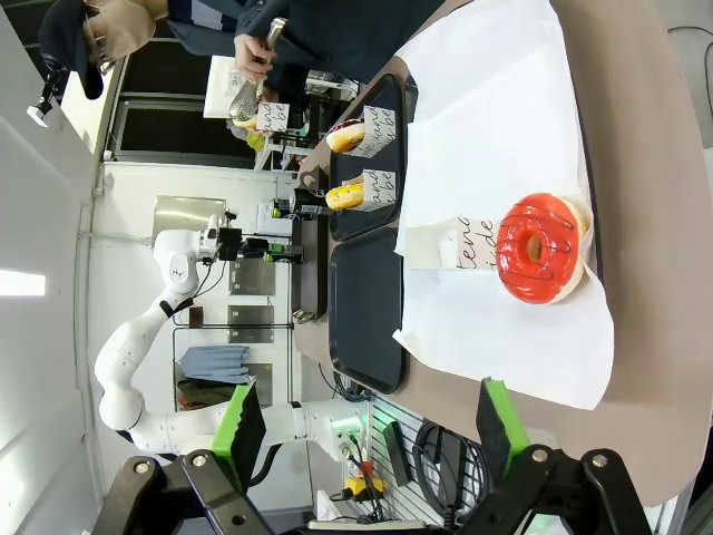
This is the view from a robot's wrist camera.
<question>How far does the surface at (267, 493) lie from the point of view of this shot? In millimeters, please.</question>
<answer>about 2991mm</answer>
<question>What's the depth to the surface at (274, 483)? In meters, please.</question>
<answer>about 3.018m</answer>
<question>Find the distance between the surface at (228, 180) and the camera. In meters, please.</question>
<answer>about 3.306m</answer>
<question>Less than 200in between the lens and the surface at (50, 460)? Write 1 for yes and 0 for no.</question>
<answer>1</answer>
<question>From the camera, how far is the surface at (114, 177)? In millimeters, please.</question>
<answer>about 2968mm</answer>
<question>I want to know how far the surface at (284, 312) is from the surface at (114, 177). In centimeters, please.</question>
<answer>about 192.2cm</answer>
